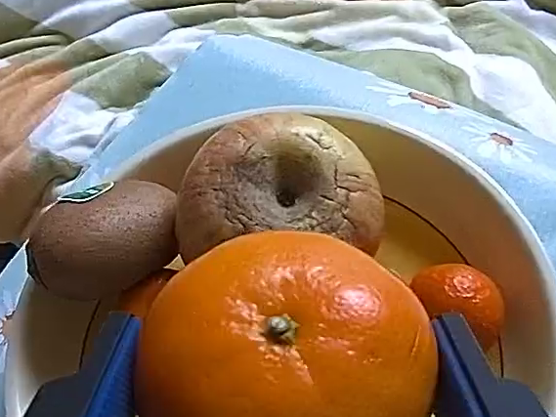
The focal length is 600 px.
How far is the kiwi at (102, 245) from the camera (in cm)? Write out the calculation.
Actual span ~ 3.8 cm
Opposite edges: (102, 192), (102, 300)
Span in the image = 300 - 192 = 108 px
Distance from the camera = focal length * actual span / span in the image = 600 * 3.8 / 108 = 21.1 cm
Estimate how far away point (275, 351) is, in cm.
9.2
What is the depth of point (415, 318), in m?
0.103
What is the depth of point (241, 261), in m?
0.107
